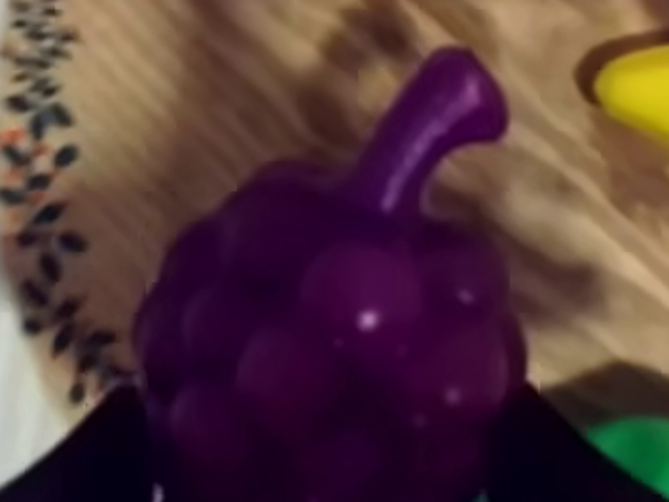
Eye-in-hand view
### Report the depth value at the point at (x=345, y=114).
168 millimeters

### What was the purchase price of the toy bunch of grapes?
The purchase price cannot be determined from the photo.

### Less than 80 millimeters between the lens and the wooden board at (x=239, y=57)? (Y/N)
N

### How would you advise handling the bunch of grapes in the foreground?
It should be held gently but securely around its rounded body, without pulling or twisting the stem.

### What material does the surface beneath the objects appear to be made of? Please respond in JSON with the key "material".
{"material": "wood"}

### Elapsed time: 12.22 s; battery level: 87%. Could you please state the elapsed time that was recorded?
The recorded elapsed time is 12.22 s.

